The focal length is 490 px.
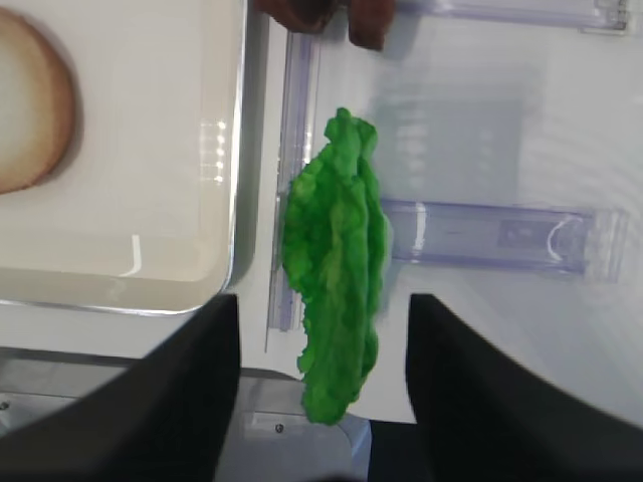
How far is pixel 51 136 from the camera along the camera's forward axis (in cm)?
23.7

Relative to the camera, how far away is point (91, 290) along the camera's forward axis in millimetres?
258

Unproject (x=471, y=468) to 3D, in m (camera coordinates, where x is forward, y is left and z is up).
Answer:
(0.077, -0.023, -0.038)

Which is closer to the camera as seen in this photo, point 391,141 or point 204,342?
point 204,342

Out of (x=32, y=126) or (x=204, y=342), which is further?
(x=32, y=126)

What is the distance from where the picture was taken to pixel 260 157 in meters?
0.26

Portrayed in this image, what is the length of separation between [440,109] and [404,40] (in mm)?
39

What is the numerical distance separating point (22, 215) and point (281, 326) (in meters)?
0.15

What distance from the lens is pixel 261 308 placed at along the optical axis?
273mm

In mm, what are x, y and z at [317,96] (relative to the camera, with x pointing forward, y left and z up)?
(251, 3, 66)

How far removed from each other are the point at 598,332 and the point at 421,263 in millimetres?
106

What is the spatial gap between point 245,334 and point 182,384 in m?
0.20

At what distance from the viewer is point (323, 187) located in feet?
0.77

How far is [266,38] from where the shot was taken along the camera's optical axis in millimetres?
248

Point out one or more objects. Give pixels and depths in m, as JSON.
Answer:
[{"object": "lettuce", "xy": [337, 272], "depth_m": 0.169}]

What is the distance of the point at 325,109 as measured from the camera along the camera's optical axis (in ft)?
0.83

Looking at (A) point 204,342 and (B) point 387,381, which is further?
(B) point 387,381

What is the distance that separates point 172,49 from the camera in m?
0.25
